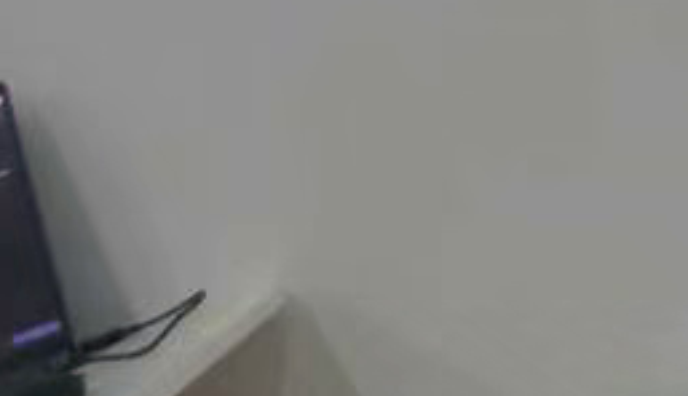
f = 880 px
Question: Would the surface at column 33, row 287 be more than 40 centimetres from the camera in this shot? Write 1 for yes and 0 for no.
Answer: 1

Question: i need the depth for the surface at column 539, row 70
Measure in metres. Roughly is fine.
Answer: 0.70 metres, roughly.

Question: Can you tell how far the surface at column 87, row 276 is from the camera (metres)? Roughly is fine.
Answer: Roughly 0.87 metres from the viewpoint.

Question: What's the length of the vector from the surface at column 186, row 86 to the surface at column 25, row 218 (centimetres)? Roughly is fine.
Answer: The distance is about 19 centimetres.

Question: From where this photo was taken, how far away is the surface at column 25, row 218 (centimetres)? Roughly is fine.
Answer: 83 centimetres, roughly.

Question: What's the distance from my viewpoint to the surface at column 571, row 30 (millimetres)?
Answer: I'd say 684 millimetres.

